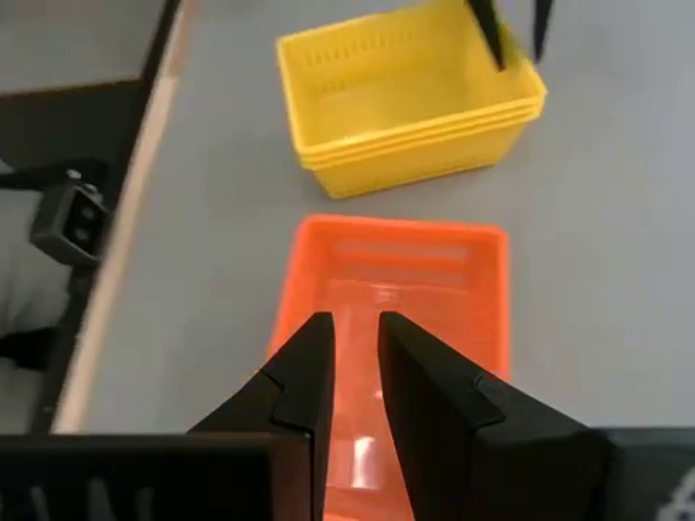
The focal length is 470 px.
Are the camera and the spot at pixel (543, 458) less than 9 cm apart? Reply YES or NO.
YES
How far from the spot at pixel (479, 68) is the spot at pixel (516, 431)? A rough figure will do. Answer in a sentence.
It comes to 33 cm.
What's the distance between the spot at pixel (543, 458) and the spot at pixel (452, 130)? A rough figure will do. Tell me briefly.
Just about 26 cm.
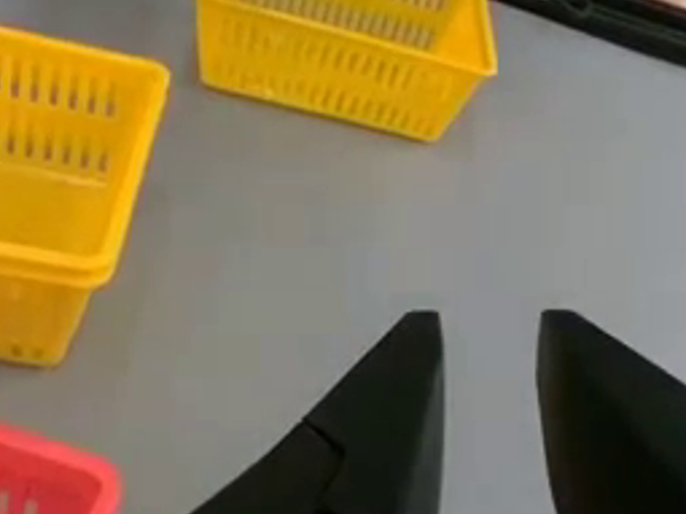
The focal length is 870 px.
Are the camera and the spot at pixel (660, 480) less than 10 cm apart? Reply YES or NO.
YES
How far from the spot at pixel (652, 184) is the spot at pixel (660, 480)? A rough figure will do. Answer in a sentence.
It comes to 45 cm.
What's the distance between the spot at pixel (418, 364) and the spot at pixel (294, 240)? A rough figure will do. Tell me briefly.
Just about 29 cm.
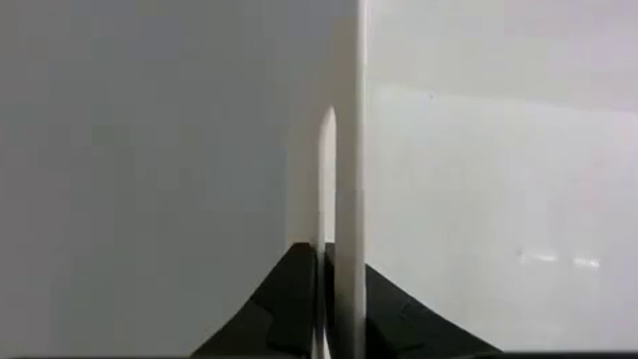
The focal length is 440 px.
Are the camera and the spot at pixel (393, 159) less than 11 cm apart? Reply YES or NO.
NO
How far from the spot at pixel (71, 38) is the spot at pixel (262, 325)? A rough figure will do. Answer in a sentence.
It comes to 26 cm.
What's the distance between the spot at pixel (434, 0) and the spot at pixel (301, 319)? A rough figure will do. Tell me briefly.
Just about 15 cm.
